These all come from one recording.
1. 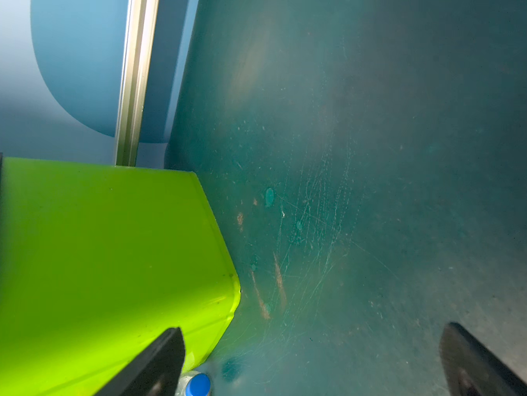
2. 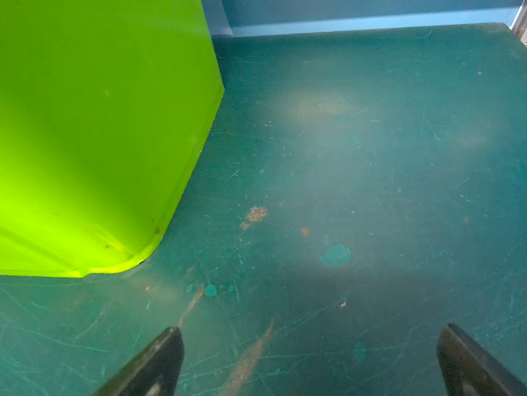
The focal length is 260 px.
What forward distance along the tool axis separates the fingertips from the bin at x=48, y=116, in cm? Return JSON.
{"answer_cm": 4.5}
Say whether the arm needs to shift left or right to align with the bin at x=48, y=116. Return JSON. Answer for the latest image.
{"answer": "left"}
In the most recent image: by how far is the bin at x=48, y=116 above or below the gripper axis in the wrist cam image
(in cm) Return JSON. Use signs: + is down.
{"down_cm": -6.5}
